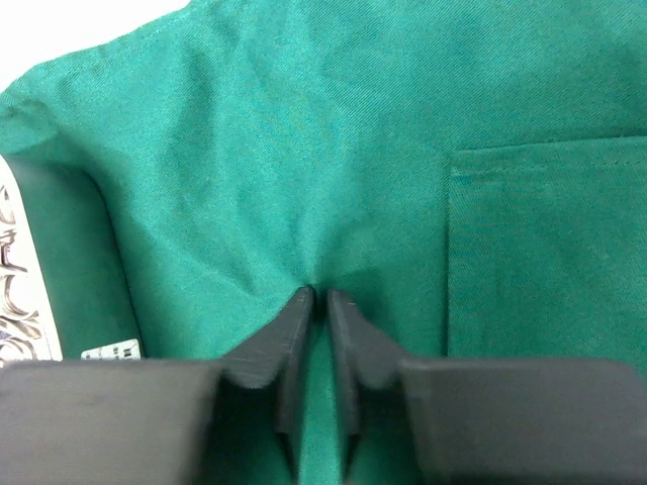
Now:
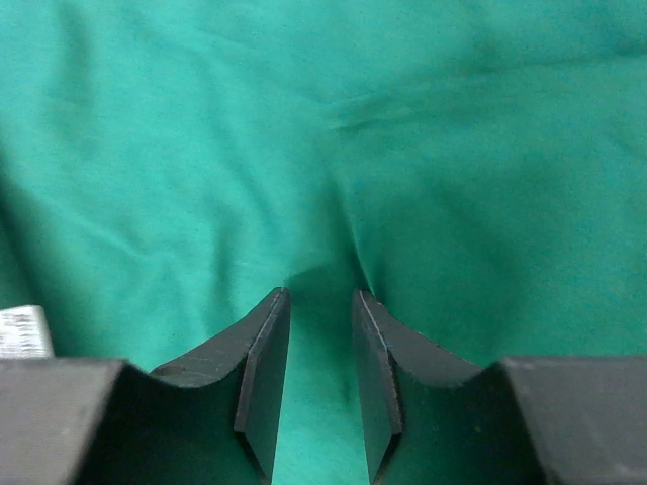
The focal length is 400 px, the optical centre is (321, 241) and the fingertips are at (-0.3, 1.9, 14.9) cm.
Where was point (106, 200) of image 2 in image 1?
[207, 236]
